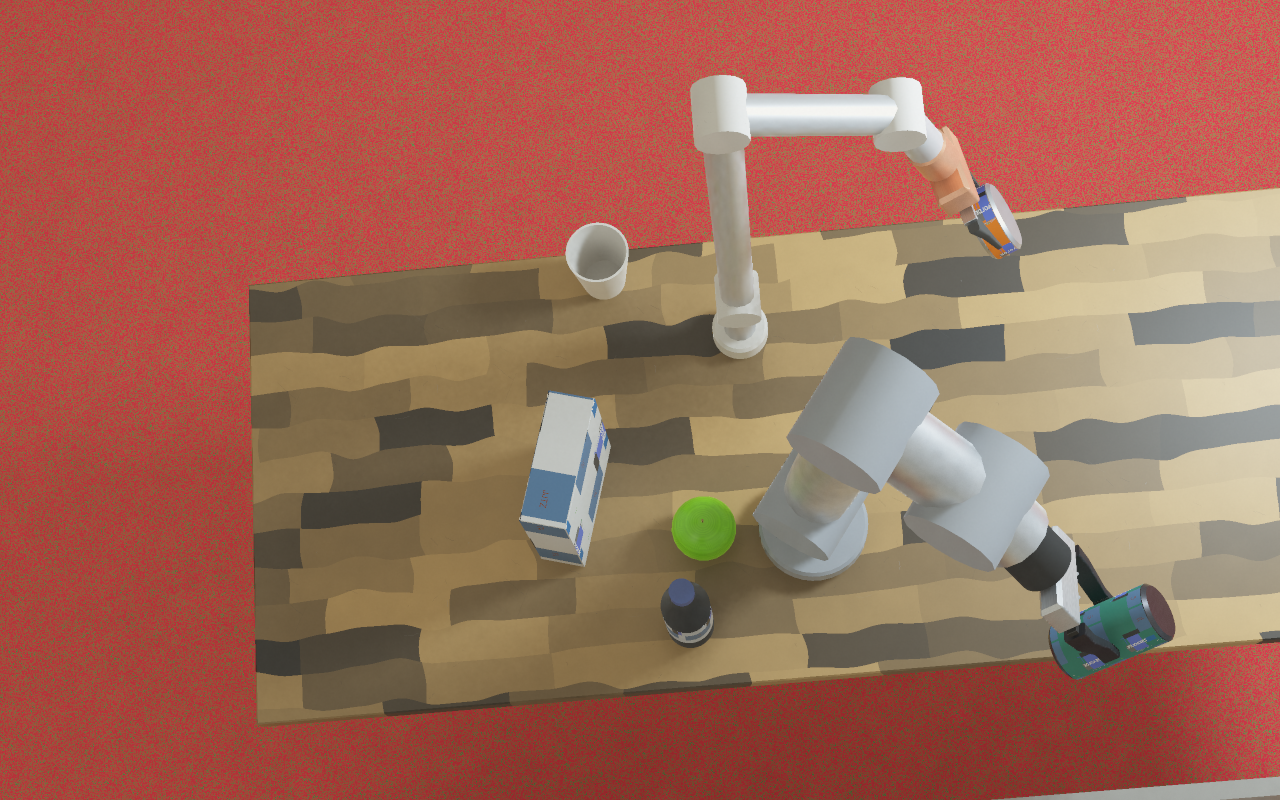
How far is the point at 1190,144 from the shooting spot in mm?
3396

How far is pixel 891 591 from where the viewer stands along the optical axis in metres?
2.519

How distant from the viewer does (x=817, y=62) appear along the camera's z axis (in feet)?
11.445

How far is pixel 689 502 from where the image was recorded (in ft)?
8.224

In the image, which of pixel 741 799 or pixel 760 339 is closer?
pixel 760 339

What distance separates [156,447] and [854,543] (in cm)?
140.4

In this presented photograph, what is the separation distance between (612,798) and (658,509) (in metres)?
0.771

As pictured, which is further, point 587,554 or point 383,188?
point 383,188

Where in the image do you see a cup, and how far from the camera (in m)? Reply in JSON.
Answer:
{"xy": [598, 259], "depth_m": 2.662}

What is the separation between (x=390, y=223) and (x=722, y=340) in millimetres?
1051

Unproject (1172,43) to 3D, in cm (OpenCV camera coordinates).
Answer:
(92.7, -62.1, 345.0)

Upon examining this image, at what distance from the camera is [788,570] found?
2.504 m

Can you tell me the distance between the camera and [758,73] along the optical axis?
11.452 feet

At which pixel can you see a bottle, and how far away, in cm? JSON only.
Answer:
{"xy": [687, 613], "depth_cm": 235.4}

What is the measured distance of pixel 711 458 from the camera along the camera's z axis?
258.4 cm

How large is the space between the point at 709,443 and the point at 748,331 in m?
0.156

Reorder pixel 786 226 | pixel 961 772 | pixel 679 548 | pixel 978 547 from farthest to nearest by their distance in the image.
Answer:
pixel 786 226
pixel 961 772
pixel 679 548
pixel 978 547

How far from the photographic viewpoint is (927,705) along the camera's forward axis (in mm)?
3164

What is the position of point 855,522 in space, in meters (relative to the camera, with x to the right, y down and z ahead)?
(0.273, 0.155, 2.511)
